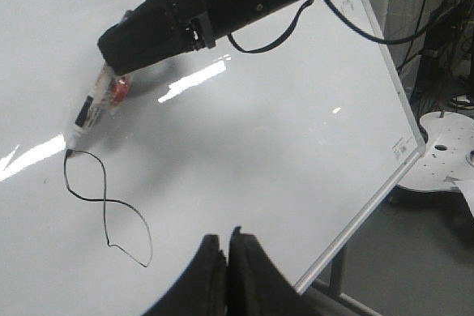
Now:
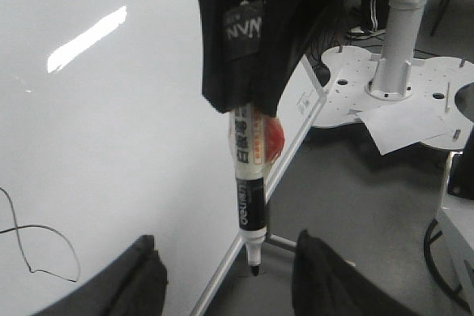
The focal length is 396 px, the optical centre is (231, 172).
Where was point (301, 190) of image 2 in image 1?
[380, 253]
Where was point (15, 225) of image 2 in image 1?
[104, 197]
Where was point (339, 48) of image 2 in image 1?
[440, 113]
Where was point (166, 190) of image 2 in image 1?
[246, 200]
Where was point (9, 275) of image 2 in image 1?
[88, 242]
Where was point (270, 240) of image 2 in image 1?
[339, 298]
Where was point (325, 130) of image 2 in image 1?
[415, 194]
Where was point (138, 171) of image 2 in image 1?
[223, 175]
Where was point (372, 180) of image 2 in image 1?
[465, 257]
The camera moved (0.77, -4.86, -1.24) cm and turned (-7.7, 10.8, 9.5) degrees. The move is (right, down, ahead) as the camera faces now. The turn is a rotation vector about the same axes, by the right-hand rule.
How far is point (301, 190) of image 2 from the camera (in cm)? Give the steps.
Same point in image 1: (380, 253)
Lens distortion: small
With the camera's turn undone = (380, 253) rotated by (7.7, -10.8, -9.5) degrees = (304, 178)
Disparity in y = 178 - 190 = -12 px
Pixels from centre = 178 - 172 = 6 px
Depth = (focal length * move down - pixels from centre * move ahead) / disparity = (396 * (-4.86) - 6 * (-1.24)) / (-12) = (-1924.56 - (-7.44)) / (-12) = -1917.12 / (-12) = 159.8 cm
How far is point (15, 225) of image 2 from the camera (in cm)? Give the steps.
Same point in image 1: (104, 197)
Lens distortion: small
With the camera's turn undone = (104, 197) rotated by (7.7, -10.8, -9.5) degrees = (18, 172)
Disparity in y = 172 - 225 = -53 px
Pixels from centre = 172 - 172 = 0 px
Depth = (focal length * move down - pixels from centre * move ahead) / disparity = (396 * (-4.86) - 0 * (-1.24)) / (-53) = (-1924.56 - 0) / (-53) = -1924.56 / (-53) = 36.3 cm
